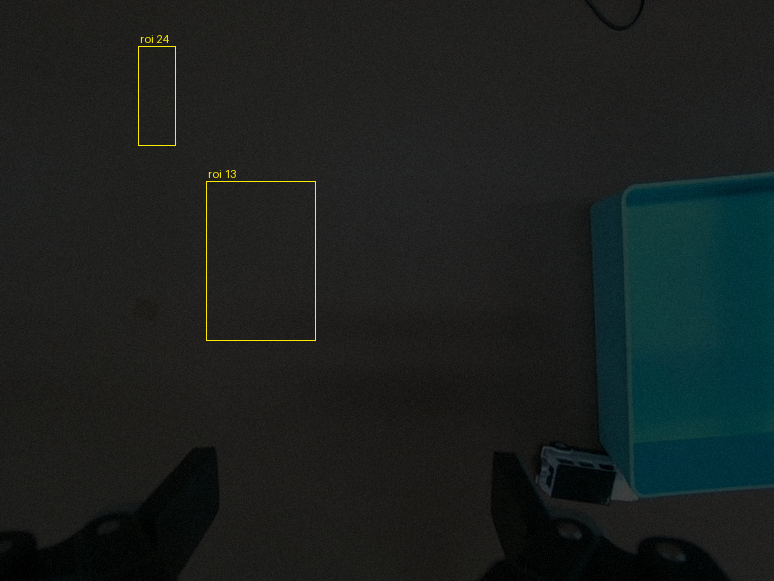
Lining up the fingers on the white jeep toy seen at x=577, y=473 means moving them 226 mm to the right and 186 mm down.
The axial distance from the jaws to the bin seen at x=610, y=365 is 340 mm.
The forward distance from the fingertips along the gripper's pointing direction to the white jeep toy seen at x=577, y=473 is 341 mm.
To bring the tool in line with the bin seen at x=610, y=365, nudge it right.
